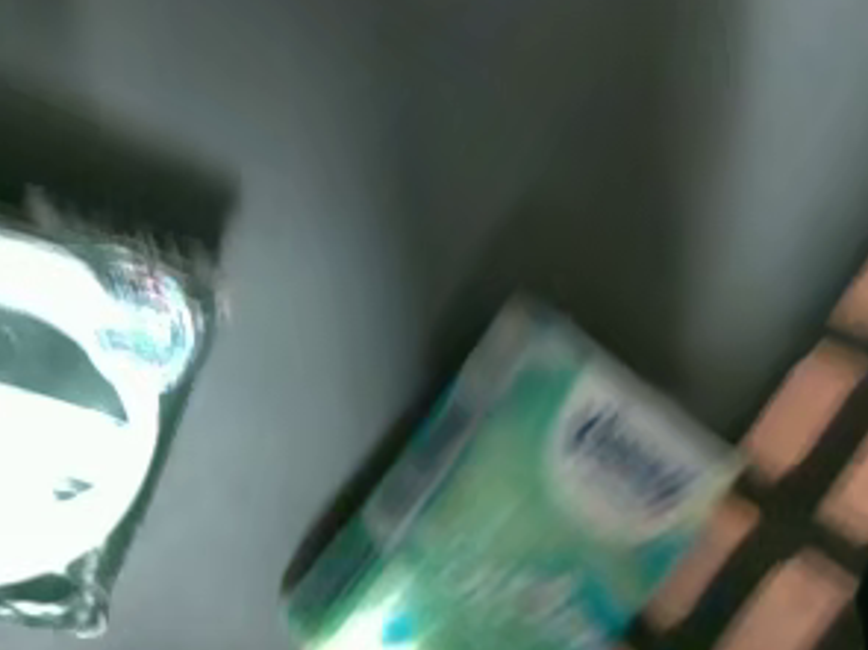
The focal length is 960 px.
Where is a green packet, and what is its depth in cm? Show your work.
Location: (516, 536)
Endpoints: (396, 465), (618, 635)
Apparent span = sqrt((618 - 396)^2 + (635 - 465)^2) = 280 px
Physical span: about 5.3 cm
Distance from the camera = focal length * physical span / apparent span = 960 * 5.3 / 280 = 18.2 cm
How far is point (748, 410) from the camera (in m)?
0.205
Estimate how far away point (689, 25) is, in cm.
19.0
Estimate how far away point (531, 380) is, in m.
0.168
